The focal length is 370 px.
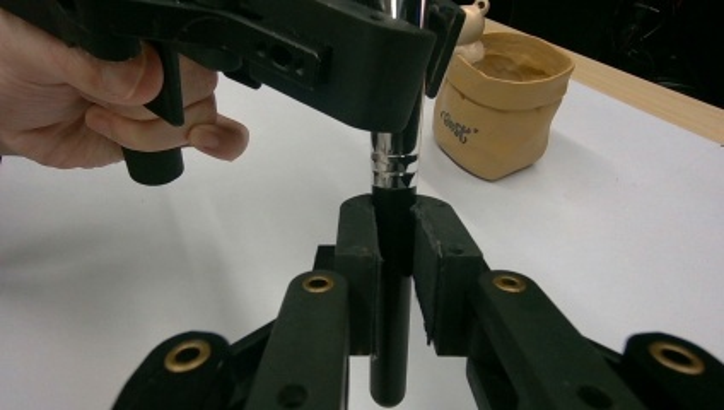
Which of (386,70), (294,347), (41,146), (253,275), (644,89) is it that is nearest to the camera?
(294,347)

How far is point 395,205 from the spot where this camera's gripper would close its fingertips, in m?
0.029

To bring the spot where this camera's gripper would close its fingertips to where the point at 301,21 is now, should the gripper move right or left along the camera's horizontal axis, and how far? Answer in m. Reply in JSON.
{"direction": "left", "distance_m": 0.022}

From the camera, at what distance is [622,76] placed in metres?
0.403

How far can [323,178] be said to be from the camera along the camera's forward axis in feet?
0.898

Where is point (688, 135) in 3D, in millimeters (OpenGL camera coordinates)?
(260, 54, -293)

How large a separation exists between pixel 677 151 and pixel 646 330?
0.569 feet

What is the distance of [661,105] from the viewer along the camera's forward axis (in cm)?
35.8

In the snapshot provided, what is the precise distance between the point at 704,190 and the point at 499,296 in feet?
0.918

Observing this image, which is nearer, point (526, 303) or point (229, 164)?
point (526, 303)

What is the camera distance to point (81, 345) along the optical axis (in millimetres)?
187

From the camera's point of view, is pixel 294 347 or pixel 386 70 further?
pixel 386 70

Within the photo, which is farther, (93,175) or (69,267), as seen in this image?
(93,175)

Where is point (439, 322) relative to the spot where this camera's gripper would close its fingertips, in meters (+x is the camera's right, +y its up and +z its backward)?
(0.007, -0.017, 0.039)

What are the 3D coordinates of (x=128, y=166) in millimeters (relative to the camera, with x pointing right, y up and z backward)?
(-108, 18, -172)

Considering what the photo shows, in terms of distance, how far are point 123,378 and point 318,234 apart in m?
0.122

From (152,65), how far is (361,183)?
0.171 m

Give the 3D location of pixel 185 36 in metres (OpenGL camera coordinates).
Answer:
(-0.044, 0.042, -0.092)

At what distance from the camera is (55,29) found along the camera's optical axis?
0.105 m

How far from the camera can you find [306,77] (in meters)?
0.083

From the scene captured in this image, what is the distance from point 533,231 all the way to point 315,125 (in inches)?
7.70

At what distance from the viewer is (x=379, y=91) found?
0.266ft

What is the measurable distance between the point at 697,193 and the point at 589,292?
0.416ft

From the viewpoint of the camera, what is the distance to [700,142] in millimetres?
285

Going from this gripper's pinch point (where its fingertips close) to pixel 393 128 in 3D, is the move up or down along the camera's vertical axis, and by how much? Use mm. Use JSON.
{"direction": "up", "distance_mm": 23}

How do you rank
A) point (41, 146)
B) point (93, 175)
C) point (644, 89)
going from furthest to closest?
point (644, 89) > point (93, 175) > point (41, 146)

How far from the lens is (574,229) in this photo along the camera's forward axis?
0.230 meters
